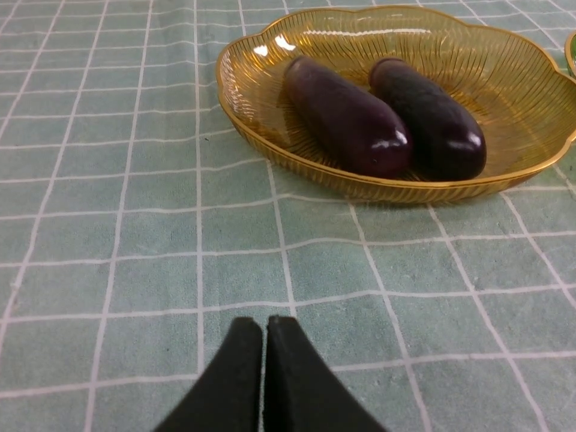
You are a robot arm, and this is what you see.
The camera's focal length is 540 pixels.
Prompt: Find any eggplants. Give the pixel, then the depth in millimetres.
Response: (x=345, y=116), 334 millimetres

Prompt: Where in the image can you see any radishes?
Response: Not in this picture

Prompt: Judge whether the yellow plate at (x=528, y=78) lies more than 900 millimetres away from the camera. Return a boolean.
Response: False

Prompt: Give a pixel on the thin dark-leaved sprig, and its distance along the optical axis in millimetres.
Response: No thin dark-leaved sprig visible

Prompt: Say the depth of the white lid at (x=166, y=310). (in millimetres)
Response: Not in view

